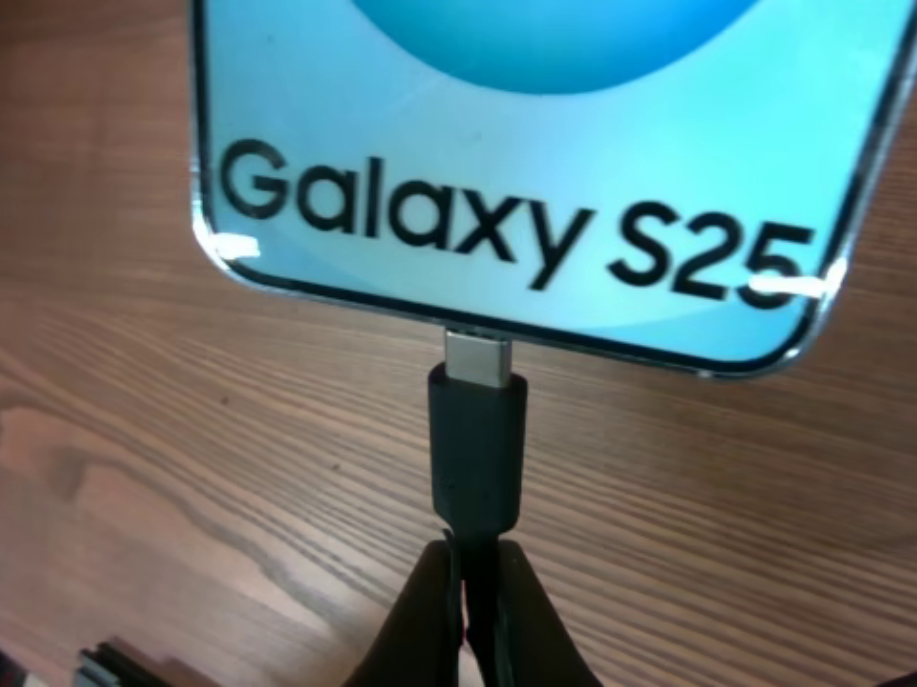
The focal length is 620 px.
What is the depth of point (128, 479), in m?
0.463
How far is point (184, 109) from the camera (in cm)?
47.7
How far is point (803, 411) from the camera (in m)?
0.275
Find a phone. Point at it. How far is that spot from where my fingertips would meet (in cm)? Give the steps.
Where the fingertips would meet: pixel (474, 568), depth: about 9.5 cm
Phone: pixel (560, 172), depth: about 5.6 cm
Forward = object depth - fingertip depth = 5.6 - 9.5 = -3.9 cm
Right of the fingertips: about 0.8 cm
Down from the fingertips: about -5.0 cm
Distance = sqrt(forward^2 + right^2 + down^2) = sqrt((-3.9)^2 + 0.8^2 + (-5.0)^2) = 6.4 cm
